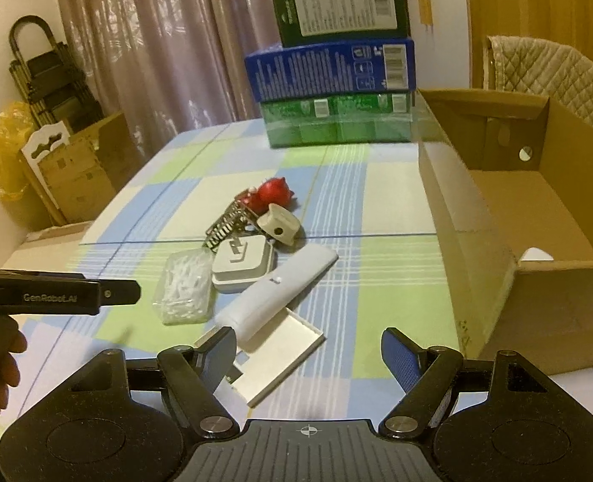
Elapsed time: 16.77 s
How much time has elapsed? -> 16.77 seconds have elapsed.
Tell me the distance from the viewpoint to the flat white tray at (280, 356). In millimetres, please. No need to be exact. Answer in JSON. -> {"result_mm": 259}
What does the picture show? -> A black gripper faces a table with a checked cloth, holding a pile of small objects, some stacked boxes and a cardboard box.
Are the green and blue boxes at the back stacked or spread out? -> Stacked up
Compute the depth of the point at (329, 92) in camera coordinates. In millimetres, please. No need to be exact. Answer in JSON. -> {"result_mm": 492}
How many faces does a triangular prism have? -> A triangular prism has five faces.
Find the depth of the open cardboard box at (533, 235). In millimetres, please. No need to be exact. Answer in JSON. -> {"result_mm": 301}
